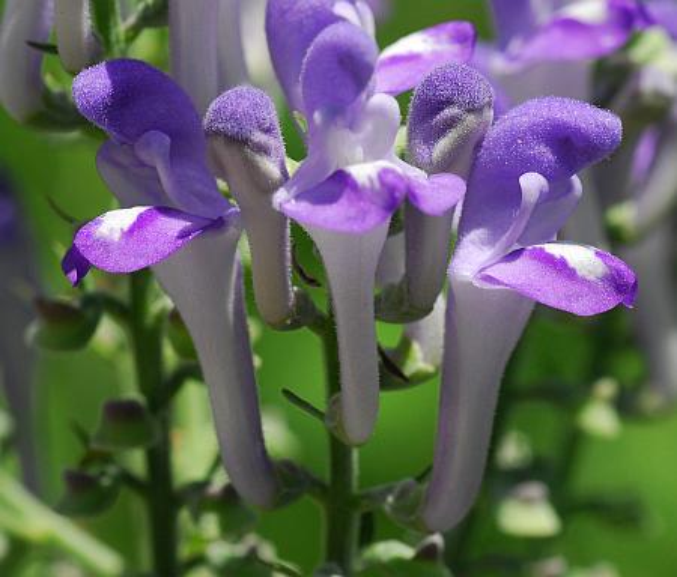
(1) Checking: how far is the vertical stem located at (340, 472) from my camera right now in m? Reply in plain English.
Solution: Roughly 0.117 m from the viewpoint.
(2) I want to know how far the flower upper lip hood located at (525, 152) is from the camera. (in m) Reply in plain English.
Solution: About 0.112 m from the camera.
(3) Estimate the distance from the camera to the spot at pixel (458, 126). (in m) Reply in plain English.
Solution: Around 0.111 m.
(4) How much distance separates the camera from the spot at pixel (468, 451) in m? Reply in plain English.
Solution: It's about 0.116 m away.
